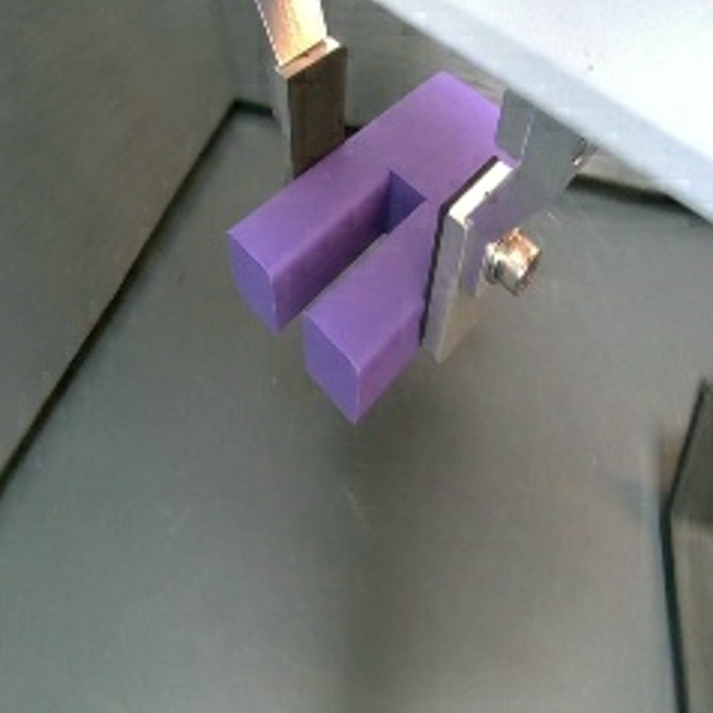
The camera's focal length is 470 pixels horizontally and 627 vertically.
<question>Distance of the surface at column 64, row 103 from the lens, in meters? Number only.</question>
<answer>0.216</answer>
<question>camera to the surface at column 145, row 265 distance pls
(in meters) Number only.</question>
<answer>0.242</answer>
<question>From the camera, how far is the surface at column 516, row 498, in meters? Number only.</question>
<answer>0.186</answer>
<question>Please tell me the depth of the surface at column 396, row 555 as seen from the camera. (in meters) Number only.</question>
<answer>0.175</answer>
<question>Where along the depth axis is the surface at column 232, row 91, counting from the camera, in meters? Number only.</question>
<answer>0.299</answer>
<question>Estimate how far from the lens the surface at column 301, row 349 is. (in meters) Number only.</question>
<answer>0.218</answer>
